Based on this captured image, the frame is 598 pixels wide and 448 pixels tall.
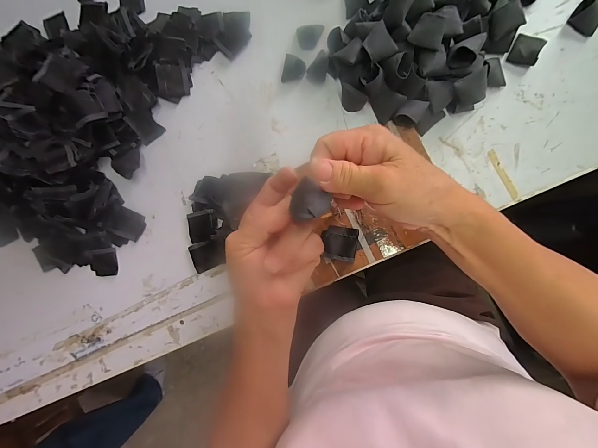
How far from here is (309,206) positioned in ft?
0.58

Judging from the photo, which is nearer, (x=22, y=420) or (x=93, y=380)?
(x=93, y=380)

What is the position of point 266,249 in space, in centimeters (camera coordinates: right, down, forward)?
(-2.4, 1.9, 19.8)

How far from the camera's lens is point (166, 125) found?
1.505 ft

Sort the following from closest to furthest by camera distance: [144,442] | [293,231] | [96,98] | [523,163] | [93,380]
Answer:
[293,231], [523,163], [96,98], [93,380], [144,442]

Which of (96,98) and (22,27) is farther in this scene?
(22,27)

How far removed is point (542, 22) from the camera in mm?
374

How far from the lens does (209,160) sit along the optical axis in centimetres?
44.5

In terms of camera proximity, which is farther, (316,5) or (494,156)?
(316,5)

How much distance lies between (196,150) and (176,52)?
0.16 metres

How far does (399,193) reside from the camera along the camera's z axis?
6.69 inches

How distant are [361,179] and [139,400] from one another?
1374mm

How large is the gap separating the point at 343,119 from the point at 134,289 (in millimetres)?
449

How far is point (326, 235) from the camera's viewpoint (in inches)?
15.34

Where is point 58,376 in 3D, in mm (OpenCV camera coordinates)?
(-433, 276, 478)

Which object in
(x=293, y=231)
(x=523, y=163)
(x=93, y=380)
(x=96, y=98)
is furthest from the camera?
(x=93, y=380)

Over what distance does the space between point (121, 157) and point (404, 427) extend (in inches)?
20.14

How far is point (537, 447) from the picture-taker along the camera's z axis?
6.36 inches

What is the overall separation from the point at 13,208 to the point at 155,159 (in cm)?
25.1

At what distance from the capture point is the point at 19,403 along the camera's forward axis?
1.633ft

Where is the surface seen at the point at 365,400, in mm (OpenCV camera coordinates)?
(57, 152, 229)

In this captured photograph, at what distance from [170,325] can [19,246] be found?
1.149ft

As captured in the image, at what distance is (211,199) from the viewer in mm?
427
